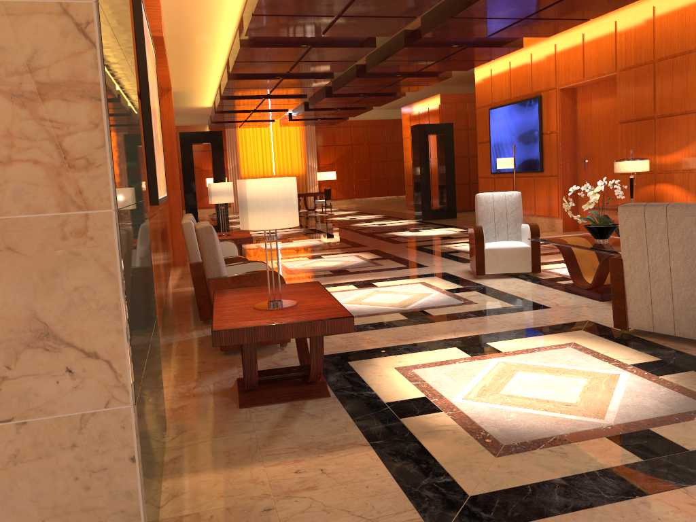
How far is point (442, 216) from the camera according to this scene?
1580cm

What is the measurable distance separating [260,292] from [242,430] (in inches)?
41.9

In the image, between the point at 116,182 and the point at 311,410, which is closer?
the point at 116,182

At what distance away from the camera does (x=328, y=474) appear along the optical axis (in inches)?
101

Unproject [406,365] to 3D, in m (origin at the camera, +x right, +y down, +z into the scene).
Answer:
(0.38, 0.84, 3.96)

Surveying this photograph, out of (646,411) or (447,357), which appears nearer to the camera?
(646,411)

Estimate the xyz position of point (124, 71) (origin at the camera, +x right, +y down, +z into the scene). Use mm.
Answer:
(-878, -650, 2361)

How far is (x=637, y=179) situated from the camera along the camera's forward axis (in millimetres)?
9194

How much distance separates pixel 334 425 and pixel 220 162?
11.9 meters

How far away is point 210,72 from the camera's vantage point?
15808 millimetres

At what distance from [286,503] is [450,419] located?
1.04m

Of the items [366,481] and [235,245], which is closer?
[366,481]

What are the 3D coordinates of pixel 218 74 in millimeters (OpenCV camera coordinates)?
(-3477, -4363, 16174)

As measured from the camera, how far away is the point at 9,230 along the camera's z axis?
1.71 meters

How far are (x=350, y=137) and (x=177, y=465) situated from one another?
24.8 metres

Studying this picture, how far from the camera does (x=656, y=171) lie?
8.85 metres

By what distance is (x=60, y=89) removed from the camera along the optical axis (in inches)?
67.6

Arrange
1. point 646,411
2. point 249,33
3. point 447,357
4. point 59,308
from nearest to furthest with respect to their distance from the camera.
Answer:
point 59,308 → point 646,411 → point 447,357 → point 249,33

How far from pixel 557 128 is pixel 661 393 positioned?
8632mm

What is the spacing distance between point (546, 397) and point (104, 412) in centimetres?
236

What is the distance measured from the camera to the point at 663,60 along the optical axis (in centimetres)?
856

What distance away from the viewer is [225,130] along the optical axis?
25293 millimetres

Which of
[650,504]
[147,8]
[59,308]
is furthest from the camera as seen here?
[147,8]
